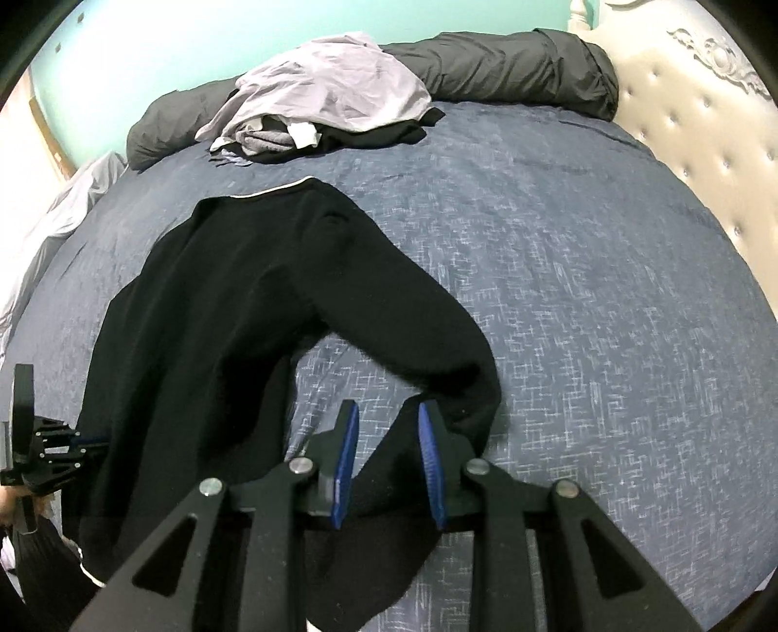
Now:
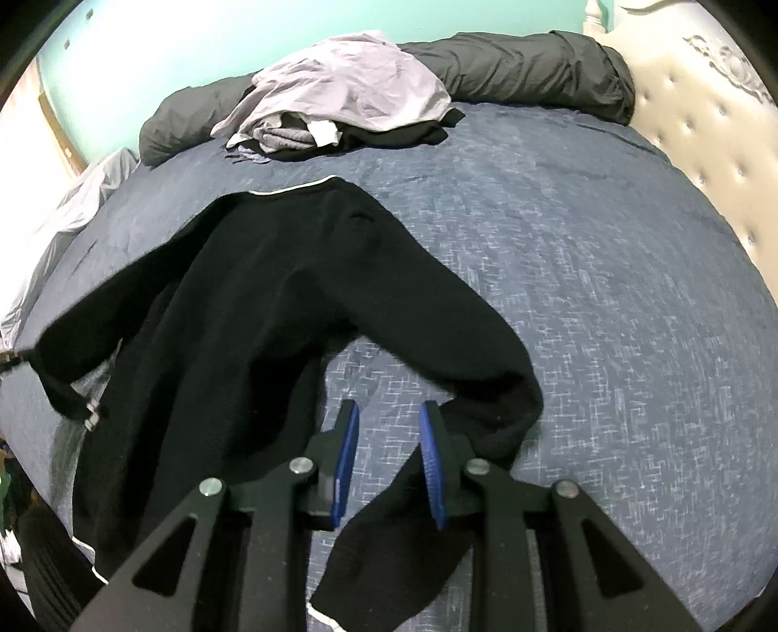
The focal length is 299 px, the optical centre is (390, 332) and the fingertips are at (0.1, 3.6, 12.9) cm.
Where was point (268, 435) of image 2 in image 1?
[241, 434]
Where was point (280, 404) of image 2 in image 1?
[253, 401]
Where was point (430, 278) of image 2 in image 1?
[400, 274]
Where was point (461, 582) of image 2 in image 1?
[429, 578]
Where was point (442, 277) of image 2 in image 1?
[412, 274]
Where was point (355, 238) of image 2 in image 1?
[329, 237]
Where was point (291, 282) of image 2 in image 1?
[263, 281]
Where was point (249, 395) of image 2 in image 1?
[222, 393]
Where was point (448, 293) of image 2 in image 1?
[417, 289]
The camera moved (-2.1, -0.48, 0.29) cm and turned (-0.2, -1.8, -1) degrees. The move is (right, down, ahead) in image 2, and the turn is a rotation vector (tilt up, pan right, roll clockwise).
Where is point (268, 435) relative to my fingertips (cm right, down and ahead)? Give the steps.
Match in image 1: (241, 434)
Lens distortion: too large to triangulate
Estimated depth: about 23.5 cm
Right of the camera: about -10.8 cm
Down from the camera: about 9.1 cm
From the fingertips = (right, down, depth) - fingertips = (-10.8, 9.1, 23.5) - (0.1, 3.6, 12.9) = (-10.9, 5.5, 10.6) cm
Would the fingertips close on that exact spot? no
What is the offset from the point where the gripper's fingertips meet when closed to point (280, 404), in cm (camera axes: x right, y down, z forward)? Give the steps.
Match in image 1: (253, 401)
Lens distortion: too large to triangulate
Estimated depth: about 25.3 cm
Right of the camera: about -10.0 cm
Down from the camera: about 6.6 cm
From the fingertips = (right, down, depth) - fingertips = (-10.0, 6.6, 25.3) - (0.1, 3.6, 12.9) = (-10.1, 3.0, 12.4) cm
Would the fingertips close on that exact spot? no
